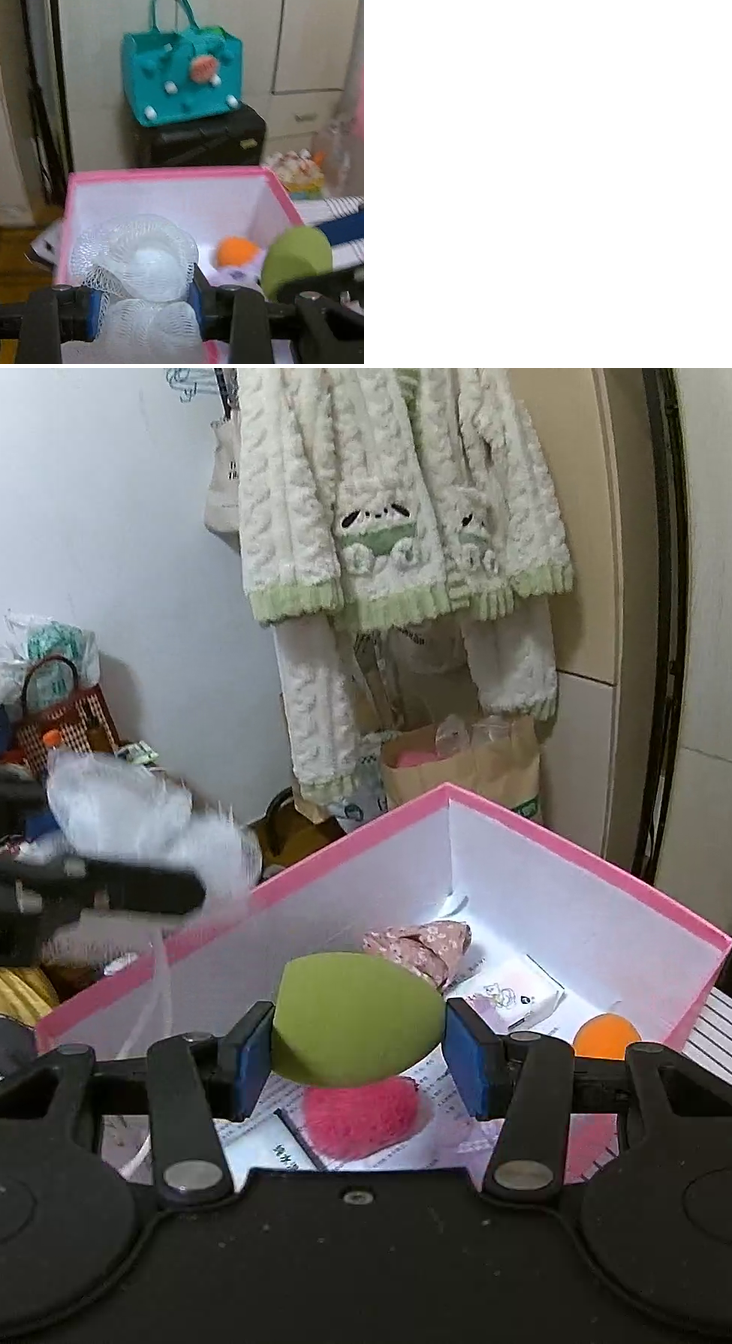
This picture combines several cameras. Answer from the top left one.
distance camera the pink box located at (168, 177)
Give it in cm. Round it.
35 cm

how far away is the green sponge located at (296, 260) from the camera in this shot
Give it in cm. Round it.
18 cm

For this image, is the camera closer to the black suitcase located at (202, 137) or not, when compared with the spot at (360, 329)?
no

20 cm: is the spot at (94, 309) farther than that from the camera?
no

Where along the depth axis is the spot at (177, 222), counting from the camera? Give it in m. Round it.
0.38 m

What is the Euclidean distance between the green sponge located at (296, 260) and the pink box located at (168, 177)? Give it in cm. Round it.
19 cm

